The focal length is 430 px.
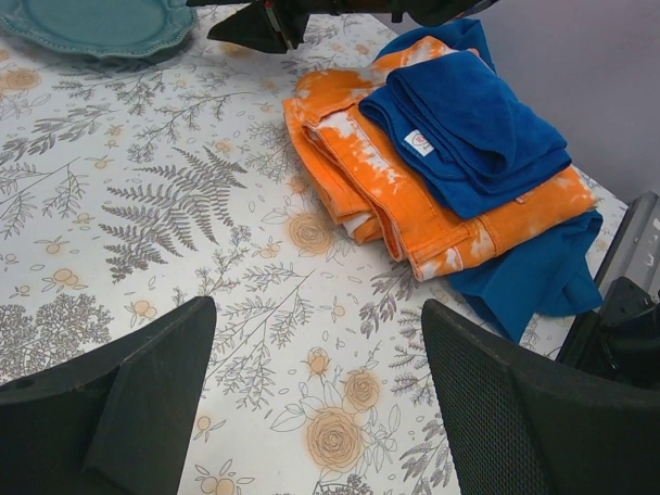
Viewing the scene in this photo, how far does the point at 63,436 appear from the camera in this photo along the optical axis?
64 millimetres

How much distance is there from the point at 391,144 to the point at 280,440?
266 mm

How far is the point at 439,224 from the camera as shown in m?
0.361

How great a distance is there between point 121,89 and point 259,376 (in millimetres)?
309

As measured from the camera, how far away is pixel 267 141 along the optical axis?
426 mm

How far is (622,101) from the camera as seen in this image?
1.735ft

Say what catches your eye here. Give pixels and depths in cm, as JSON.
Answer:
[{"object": "table", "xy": [317, 394], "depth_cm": 30.1}]

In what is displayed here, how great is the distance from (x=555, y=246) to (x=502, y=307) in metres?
0.094

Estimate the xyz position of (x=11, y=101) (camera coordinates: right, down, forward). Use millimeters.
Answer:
(-279, -128, 364)

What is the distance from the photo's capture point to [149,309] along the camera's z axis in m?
0.299

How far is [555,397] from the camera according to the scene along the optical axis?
2.62 inches

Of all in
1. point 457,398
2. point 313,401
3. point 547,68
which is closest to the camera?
point 457,398

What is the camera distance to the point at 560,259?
1.362ft

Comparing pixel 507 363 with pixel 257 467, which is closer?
pixel 507 363

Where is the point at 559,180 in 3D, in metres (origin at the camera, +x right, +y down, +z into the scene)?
(0.223, -0.065, 0.417)

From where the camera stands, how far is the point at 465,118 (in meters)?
0.392

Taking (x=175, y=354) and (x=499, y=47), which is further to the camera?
(x=499, y=47)

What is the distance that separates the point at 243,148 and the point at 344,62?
0.216 metres
